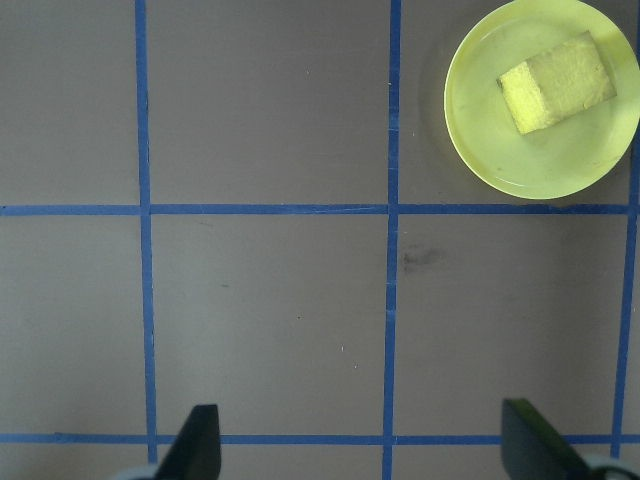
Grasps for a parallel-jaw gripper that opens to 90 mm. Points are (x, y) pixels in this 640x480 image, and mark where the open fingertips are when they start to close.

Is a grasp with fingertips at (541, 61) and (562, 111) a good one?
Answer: No

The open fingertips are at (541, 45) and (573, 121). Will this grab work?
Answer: Yes

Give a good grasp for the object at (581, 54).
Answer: [[534, 47], [568, 125]]

